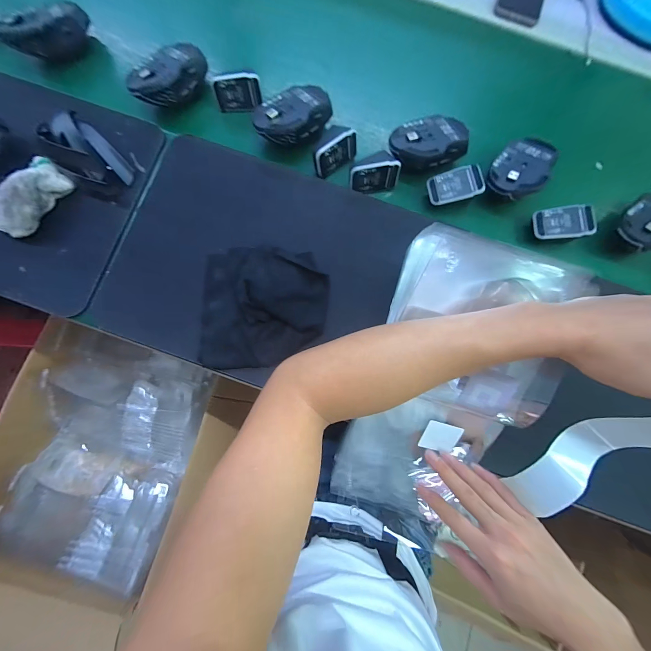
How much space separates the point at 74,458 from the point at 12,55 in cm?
80.0

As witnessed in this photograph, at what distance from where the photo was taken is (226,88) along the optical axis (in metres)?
0.401

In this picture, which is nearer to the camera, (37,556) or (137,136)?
(137,136)

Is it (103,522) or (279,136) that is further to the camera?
(103,522)

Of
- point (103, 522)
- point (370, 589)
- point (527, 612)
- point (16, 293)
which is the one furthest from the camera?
point (103, 522)

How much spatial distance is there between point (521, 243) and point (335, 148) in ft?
0.995

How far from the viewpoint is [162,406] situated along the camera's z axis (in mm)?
610

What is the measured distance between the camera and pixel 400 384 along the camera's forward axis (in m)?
0.241

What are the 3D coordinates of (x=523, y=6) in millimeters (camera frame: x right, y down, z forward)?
(344, -554, 487)

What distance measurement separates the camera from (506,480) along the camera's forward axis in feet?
1.022

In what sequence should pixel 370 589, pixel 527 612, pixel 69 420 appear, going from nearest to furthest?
1. pixel 527 612
2. pixel 370 589
3. pixel 69 420

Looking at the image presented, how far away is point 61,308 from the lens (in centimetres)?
37.0

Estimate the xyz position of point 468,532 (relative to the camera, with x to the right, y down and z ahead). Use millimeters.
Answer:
(141, 204, 276)

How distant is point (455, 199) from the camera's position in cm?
38.7

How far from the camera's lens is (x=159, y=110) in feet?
1.446

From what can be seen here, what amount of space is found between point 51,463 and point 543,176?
110.7cm

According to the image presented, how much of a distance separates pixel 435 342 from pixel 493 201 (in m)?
0.305

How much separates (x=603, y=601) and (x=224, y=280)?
505 millimetres

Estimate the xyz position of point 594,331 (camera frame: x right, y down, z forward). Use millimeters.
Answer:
(197, 5, 205)

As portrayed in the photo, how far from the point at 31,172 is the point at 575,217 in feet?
2.334

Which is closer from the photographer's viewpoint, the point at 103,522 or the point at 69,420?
the point at 103,522

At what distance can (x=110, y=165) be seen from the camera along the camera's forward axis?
1.246 feet

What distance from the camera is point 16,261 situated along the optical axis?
37.5cm
